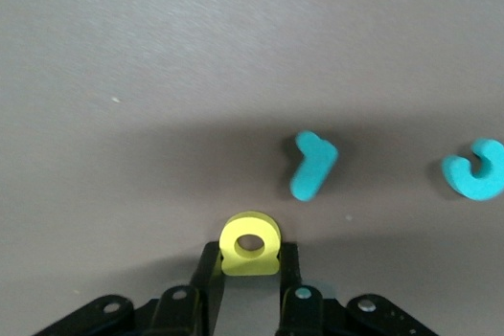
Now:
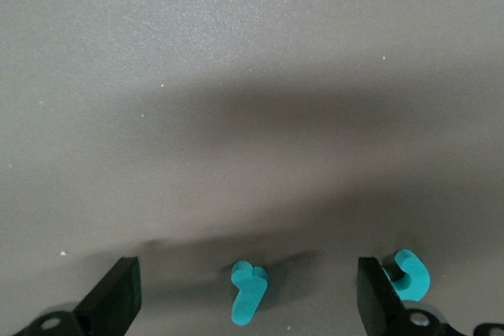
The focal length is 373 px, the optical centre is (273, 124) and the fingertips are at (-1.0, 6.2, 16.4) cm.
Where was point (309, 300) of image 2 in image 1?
[375, 190]
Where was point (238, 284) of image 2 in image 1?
[303, 150]
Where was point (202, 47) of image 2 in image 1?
out of view
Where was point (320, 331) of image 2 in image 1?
[383, 229]
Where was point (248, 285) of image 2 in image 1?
[315, 152]
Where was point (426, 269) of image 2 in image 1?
out of view
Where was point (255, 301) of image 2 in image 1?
[321, 172]
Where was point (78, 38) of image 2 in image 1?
out of view
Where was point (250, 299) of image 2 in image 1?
[315, 170]
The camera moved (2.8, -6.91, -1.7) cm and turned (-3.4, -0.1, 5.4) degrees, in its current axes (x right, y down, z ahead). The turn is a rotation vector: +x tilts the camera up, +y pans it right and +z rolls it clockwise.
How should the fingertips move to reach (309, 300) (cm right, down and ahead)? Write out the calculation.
Match in image 1: (375, 190)
Lens distortion: small
Without the rotation = (375, 190) rotated by (3.4, 0.1, -5.4) degrees = (380, 158)
Disparity in y = 158 - 300 = -142 px
Pixels from centre = 158 - 124 = 34 px
Depth = (focal length * move down - pixels from centre * move ahead) / disparity = (373 * (-6.91) - 34 * (-1.7)) / (-142) = (-2577.43 - (-57.8)) / (-142) = -2519.63 / (-142) = 17.7 cm
Right of the camera = (x - centre x) * depth / focal length = (309 - 273) * 17.7 / 373 = 1.7 cm
Down from the camera = (y - centre y) * depth / focal length = (300 - 124) * 17.7 / 373 = 8.4 cm
Offset = (right, down, depth) - fingertips = (1.7, 8.4, 17.7) - (-1.0, 6.2, 16.4) = (2.7, 2.2, 1.3) cm
Between the fingers? no
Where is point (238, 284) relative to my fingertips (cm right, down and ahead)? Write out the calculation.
Match in image 1: (303, 150)
Lens distortion: small
Without the rotation = (303, 150) rotated by (3.4, 0.1, -5.4) degrees = (305, 125)
Disparity in y = 125 - 284 = -159 px
Pixels from centre = 125 - 124 = 1 px
Depth = (focal length * move down - pixels from centre * move ahead) / disparity = (373 * (-6.91) - 1 * (-1.7)) / (-159) = (-2577.43 - (-1.7)) / (-159) = -2575.73 / (-159) = 16.2 cm
Right of the camera = (x - centre x) * depth / focal length = (238 - 273) * 16.2 / 373 = -1.5 cm
Down from the camera = (y - centre y) * depth / focal length = (284 - 124) * 16.2 / 373 = 6.9 cm
Offset = (right, down, depth) - fingertips = (-1.5, 6.9, 16.2) - (-1.0, 6.2, 16.4) = (-0.5, 0.7, -0.2) cm
Between the fingers? yes
